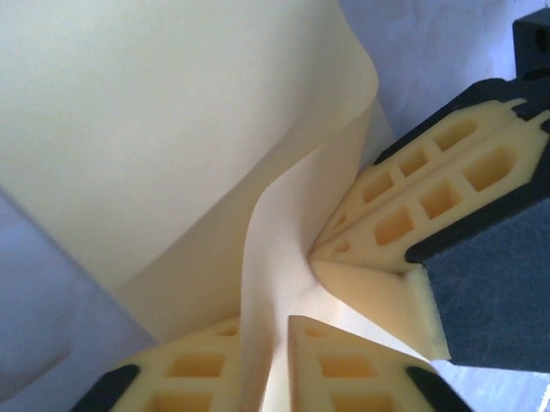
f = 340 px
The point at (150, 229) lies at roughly 79 mm from the camera.
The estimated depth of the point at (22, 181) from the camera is 65 mm.
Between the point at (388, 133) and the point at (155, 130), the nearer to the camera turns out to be the point at (155, 130).
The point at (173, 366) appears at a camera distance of 68 mm.
